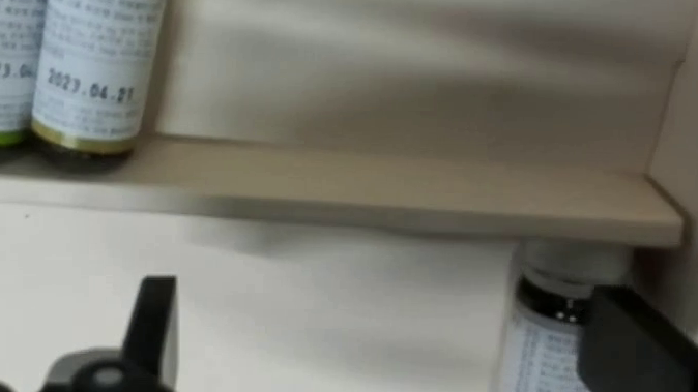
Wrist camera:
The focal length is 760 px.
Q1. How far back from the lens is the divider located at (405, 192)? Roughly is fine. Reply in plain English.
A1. The range from the camera to the divider located at (405, 192) is 173mm.

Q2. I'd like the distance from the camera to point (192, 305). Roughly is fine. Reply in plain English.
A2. Point (192, 305) sits 201mm from the camera.

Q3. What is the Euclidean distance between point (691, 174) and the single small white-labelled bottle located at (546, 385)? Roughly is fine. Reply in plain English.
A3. The real-world distance between point (691, 174) and the single small white-labelled bottle located at (546, 385) is approximately 58mm.

